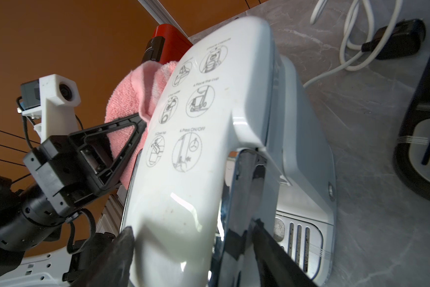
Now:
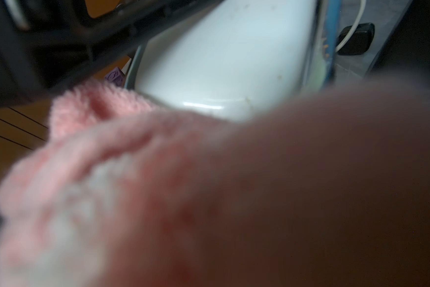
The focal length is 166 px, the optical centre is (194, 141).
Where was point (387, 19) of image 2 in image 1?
out of view
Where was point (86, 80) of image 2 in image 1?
moved
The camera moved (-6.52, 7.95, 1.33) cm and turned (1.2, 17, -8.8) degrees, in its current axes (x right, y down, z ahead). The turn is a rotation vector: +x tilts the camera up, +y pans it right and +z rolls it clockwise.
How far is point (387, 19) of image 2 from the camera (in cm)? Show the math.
In image 1: out of view, so can't triangulate
Depth by eye ≈ 31.1 cm
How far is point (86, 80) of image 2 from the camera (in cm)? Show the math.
In image 1: it moved, so can't triangulate
Depth by eye ≈ 6.7 cm
